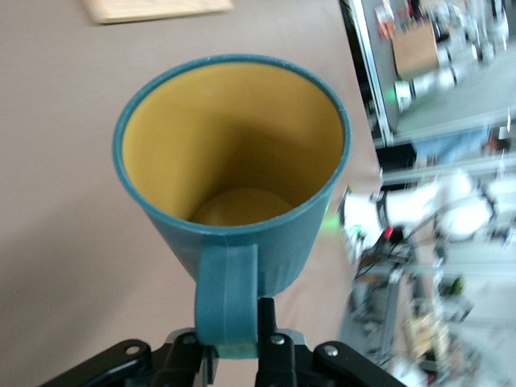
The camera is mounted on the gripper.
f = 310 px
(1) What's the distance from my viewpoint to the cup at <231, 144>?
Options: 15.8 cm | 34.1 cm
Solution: 15.8 cm
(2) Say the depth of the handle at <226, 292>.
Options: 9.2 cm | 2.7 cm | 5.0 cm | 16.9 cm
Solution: 9.2 cm
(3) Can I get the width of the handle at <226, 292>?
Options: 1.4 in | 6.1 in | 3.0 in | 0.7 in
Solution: 0.7 in
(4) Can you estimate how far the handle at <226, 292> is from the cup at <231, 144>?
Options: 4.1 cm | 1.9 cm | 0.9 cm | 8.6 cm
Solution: 8.6 cm
